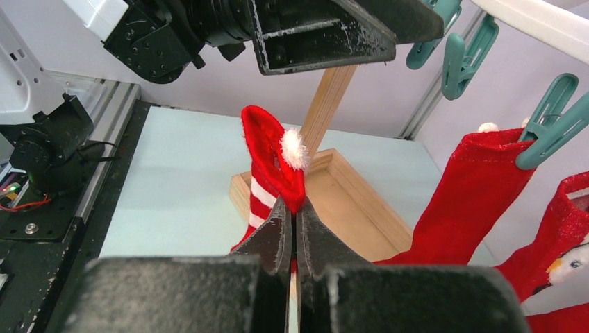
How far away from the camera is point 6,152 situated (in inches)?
18.41

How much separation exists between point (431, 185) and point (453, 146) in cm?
11.3

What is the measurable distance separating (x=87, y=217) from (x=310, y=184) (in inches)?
14.89

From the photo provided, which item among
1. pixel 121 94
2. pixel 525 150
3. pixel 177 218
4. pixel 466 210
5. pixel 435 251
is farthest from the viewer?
pixel 121 94

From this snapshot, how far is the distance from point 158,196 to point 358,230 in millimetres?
356

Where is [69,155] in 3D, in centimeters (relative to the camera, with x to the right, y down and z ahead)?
(-30.1, -1.5, 39.2)

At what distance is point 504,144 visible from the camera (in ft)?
0.568

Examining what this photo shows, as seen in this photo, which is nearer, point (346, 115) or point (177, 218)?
point (177, 218)

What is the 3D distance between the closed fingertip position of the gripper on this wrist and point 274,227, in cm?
5.2

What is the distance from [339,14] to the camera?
165 mm

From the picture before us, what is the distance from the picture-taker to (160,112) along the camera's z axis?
645 millimetres

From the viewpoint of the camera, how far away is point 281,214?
0.368ft

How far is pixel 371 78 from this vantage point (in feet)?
2.476

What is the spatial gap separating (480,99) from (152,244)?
2.365ft

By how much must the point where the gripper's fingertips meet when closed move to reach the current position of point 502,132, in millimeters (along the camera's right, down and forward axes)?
(124, -37, 27)

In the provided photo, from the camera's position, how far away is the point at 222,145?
622 mm

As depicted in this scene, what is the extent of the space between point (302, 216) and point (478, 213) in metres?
0.147

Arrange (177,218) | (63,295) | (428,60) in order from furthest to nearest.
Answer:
1. (428,60)
2. (177,218)
3. (63,295)

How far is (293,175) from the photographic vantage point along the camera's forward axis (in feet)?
0.417

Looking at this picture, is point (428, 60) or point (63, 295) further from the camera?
point (428, 60)

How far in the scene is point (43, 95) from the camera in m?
0.344

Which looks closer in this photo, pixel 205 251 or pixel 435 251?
pixel 435 251

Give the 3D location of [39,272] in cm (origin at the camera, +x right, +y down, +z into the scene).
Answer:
(-32.3, 13.3, 37.1)

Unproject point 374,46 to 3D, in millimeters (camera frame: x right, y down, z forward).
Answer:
(42, -66, 162)

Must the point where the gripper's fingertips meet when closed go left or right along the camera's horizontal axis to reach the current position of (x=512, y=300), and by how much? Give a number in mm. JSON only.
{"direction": "right", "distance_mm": 24}

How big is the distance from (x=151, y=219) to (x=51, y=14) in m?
0.454

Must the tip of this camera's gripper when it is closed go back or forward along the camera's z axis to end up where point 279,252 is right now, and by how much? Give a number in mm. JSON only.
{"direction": "back", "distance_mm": 70}
